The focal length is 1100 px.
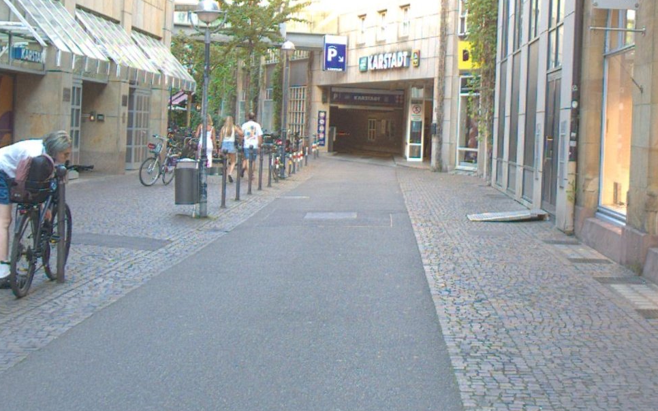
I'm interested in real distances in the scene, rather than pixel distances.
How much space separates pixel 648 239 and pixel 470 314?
3.61m

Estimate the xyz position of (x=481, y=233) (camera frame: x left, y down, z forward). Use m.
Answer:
(-2.17, 0.38, 15.76)

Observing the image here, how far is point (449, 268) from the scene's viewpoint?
1184 centimetres

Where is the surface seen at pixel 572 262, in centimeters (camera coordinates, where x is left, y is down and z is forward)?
(-275, 62, 1257)

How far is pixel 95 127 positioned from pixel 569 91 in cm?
1583

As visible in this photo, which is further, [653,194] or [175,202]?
[175,202]

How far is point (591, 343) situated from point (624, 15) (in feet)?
25.1

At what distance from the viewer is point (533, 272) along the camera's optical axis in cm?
1160

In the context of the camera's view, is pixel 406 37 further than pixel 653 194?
Yes

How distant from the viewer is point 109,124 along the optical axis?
29.0 meters

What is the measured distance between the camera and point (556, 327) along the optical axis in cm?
856

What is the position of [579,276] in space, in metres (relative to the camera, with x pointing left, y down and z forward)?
(-2.58, 0.69, 11.45)

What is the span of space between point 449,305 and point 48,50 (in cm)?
1638

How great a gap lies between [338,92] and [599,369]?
46.8m

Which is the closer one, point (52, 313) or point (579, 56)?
point (52, 313)

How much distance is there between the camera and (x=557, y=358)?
7374 millimetres

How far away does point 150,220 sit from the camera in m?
17.2

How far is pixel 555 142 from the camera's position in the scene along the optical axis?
59.5 ft

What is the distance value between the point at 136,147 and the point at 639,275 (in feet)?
74.4

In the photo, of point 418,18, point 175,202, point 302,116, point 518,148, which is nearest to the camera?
point 175,202

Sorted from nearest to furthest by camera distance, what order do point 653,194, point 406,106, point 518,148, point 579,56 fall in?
point 653,194 < point 579,56 < point 518,148 < point 406,106

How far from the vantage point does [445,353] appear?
24.4 ft

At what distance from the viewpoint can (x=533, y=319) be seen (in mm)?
8848
